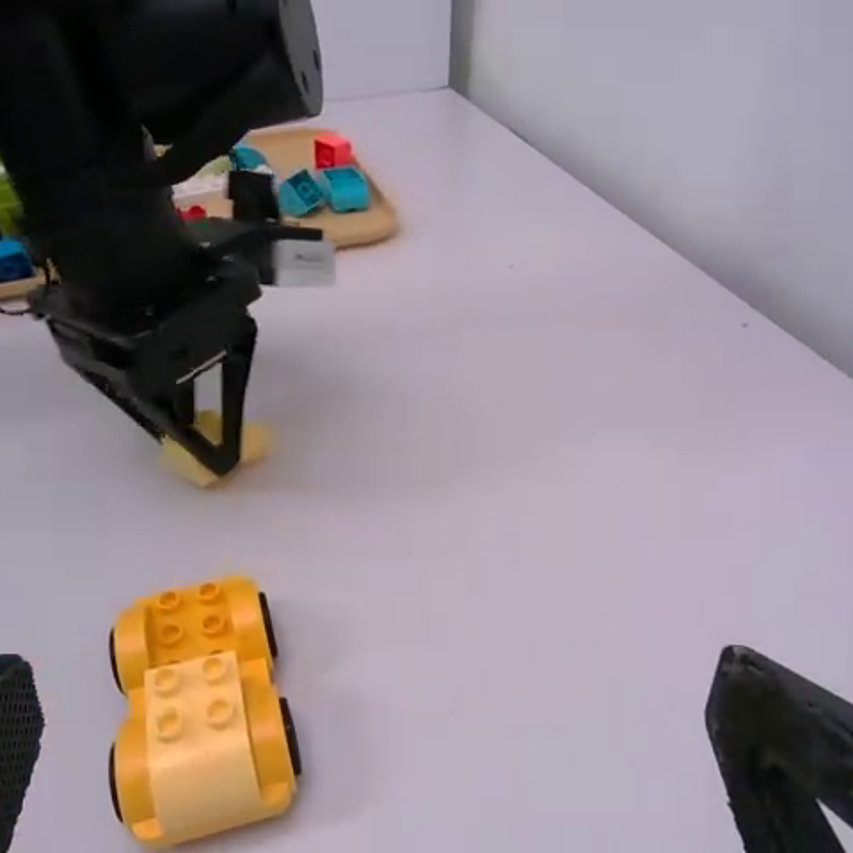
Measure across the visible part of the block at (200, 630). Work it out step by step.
Actual size ≈ 5.8 cm
Edges: (111, 645), (269, 620)
Apparent size = √((269 - 111)² + (645 - 620)²) = 160 px
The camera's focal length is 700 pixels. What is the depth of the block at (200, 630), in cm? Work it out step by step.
Depth = focal length × actual size / apparent size = 700 × 5.8 / 160 = 25.4 cm
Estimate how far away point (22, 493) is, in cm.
36.0
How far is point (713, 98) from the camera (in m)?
0.51
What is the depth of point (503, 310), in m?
0.48
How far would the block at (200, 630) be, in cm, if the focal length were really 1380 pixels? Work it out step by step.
Depth = focal length × actual size / apparent size = 1380 × 5.8 / 160 = 50.0 cm
